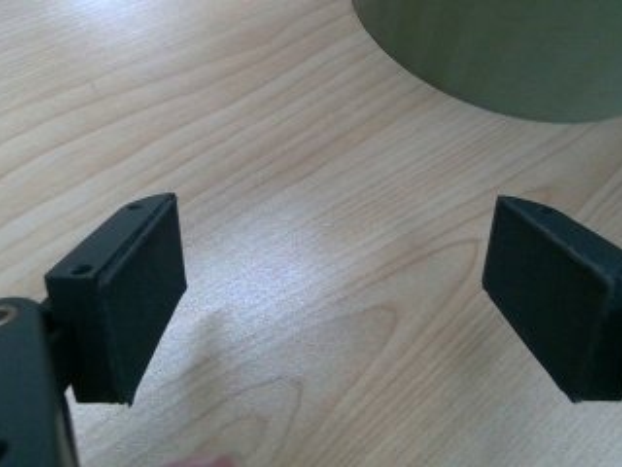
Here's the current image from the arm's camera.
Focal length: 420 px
Query: Between the spot at 448,162 and the spot at 516,419, which is further from where the shot was taken?
Result: the spot at 448,162
Query: Between the spot at 240,82 and the spot at 49,431, which is further from where the shot was taken?
Result: the spot at 240,82
Query: From this vantage point, how far off is the spot at 562,53? Round it.
Result: about 6 in
